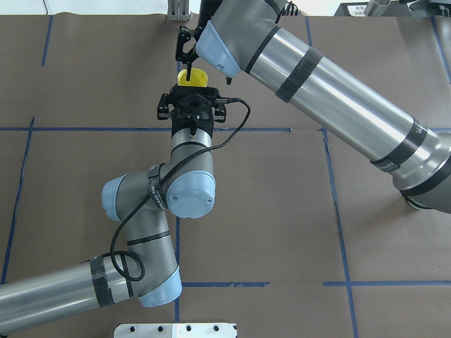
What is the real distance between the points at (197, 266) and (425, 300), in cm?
52.6
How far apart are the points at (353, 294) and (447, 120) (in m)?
0.561
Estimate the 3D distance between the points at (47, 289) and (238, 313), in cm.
43.3
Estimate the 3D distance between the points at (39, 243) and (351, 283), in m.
0.742
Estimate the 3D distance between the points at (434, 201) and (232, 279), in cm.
45.5
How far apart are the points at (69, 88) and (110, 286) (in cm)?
63.4
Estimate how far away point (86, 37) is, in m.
1.010
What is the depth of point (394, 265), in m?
0.777
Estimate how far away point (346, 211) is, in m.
0.822
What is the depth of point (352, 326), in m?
0.731
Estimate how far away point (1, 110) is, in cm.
91.7
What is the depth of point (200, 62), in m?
0.979
